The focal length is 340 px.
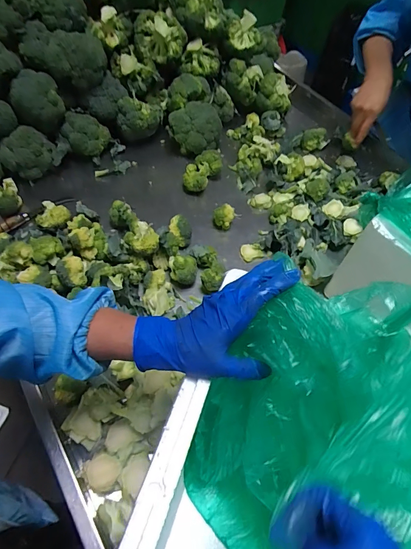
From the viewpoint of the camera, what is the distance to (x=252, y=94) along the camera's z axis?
1046 millimetres

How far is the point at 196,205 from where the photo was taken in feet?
2.829

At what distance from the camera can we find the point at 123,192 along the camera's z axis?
89.6 centimetres

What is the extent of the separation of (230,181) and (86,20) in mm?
514

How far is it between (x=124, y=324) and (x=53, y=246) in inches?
14.39

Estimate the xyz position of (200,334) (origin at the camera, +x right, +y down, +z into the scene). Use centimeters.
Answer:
(-0.5, 6.3, 36.2)

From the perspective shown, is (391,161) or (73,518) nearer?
(73,518)

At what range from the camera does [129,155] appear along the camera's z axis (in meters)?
0.938

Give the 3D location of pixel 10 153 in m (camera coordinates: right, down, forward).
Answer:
(-0.459, -0.284, 0.805)

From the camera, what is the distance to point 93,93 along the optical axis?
0.859 metres

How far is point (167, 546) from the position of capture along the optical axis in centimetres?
44.7

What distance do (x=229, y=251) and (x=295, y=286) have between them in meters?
0.418

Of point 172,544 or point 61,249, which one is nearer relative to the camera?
point 172,544

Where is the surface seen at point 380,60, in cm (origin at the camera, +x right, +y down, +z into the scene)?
(42.5, -51.8, 83.0)

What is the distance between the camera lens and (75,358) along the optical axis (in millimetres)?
355

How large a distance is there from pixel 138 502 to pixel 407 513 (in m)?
0.243

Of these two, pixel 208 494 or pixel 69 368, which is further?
pixel 208 494

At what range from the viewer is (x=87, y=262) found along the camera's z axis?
2.234 feet

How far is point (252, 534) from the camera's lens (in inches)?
17.71

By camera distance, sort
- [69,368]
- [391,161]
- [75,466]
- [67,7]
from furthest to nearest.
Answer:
[391,161] > [67,7] > [75,466] > [69,368]

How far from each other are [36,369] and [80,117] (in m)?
0.700

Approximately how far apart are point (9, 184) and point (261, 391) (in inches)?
29.09

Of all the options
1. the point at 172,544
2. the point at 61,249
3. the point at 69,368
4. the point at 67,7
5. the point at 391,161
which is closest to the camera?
the point at 69,368
